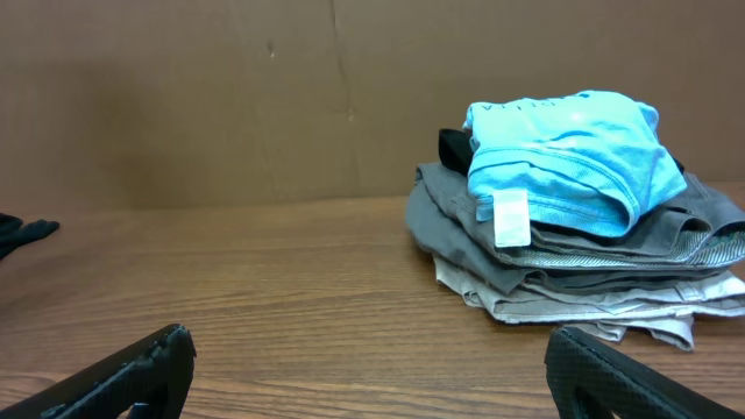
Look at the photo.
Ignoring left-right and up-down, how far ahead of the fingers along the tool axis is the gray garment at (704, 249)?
0.192 m

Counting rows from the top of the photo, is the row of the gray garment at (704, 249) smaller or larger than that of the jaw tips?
Smaller

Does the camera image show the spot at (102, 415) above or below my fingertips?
Below

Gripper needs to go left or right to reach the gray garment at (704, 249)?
Right

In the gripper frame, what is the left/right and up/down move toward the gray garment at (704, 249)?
0.271 m right, 0.086 m down

